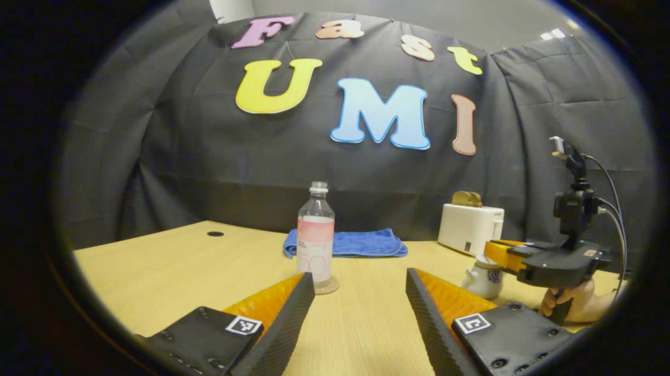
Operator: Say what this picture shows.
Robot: It shows a wide-angle view from a gripper facing a wooden table with a bottle, a blue cloth and a toaster in front of a black curtain.
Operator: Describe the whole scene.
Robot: A light wooden table holds a clear bottle with a pink and white label, a blue cloth, a white toaster and a small pale container. A black curtain with colourful letters hangs behind it. Black and orange gripper fingers reach in from the bottom, and a hand holds another gripper device on the right.
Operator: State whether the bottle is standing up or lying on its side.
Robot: Standing upright
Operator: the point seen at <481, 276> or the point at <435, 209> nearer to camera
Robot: the point seen at <481, 276>
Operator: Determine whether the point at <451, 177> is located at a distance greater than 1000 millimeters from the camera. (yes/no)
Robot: no
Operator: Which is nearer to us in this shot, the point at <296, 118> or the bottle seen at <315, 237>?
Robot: the bottle seen at <315, 237>
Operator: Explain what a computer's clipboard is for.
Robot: It temporarily holds copied or cut data so that it can be pasted somewhere else.
